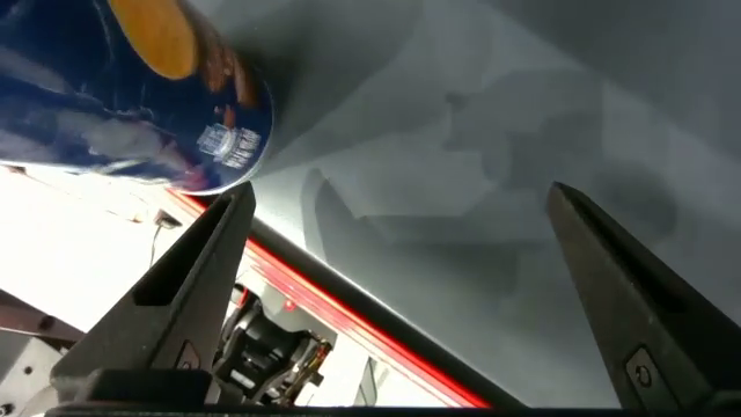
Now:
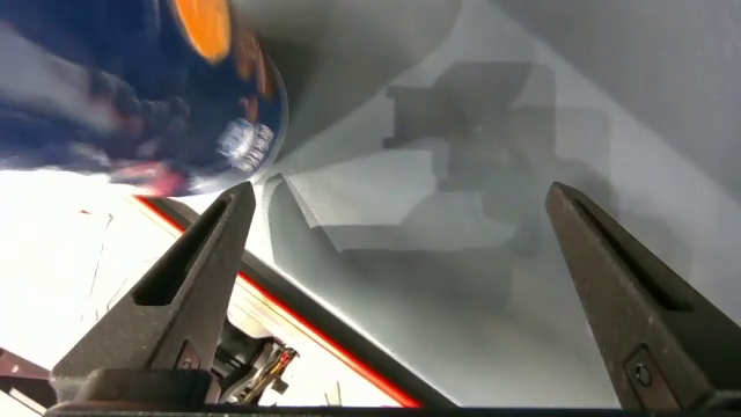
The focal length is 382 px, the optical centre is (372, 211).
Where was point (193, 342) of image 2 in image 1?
on the gripper
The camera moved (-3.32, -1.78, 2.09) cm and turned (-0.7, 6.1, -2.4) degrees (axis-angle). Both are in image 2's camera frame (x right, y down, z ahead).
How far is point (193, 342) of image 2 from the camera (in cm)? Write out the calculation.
Match in image 1: it moves with the camera, so can't triangulate
Depth by eye: about 8.4 cm
